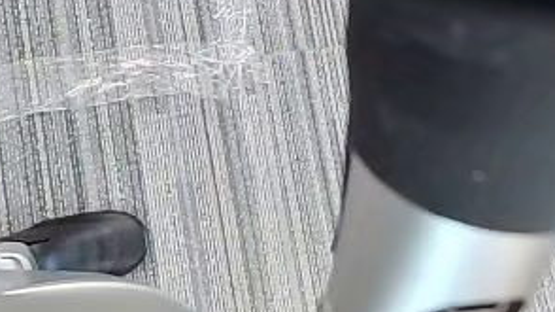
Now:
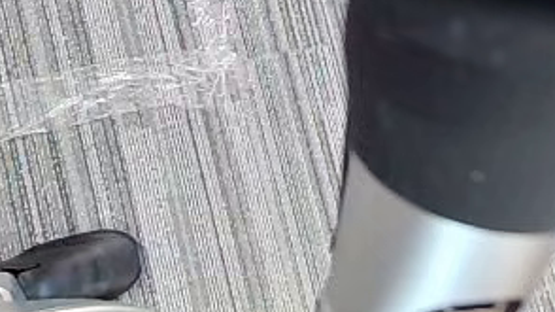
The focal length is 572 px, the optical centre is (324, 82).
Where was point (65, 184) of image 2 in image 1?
[78, 162]
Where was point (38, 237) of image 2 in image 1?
[49, 212]
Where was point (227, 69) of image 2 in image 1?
[244, 62]
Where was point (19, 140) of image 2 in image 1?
[38, 117]
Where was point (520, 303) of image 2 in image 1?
on the gripper
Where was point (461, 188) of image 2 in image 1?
on the gripper
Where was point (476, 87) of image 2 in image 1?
on the gripper
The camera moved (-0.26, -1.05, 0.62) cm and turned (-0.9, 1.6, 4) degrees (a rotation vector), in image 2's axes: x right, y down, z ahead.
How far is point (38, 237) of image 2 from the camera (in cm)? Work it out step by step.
Match in image 1: (49, 212)
Lens distortion: small
Without the rotation = (49, 212) rotated by (0.9, -1.6, -4) degrees = (40, 224)
Shift in y = 224 - 237 = -13 px
Pixels from centre = 224 - 82 = 142 px
Depth = (focal length · move down - pixels from centre · move ahead) / shift = (572 · (-1.05) - 142 · 0.62) / (-13) = (-600.6 - 88.04) / (-13) = -688.64 / (-13) = 53.0 cm
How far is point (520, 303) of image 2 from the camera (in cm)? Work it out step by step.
Match in image 1: it moves with the camera, so can't triangulate
Depth by eye ≈ 8.1 cm
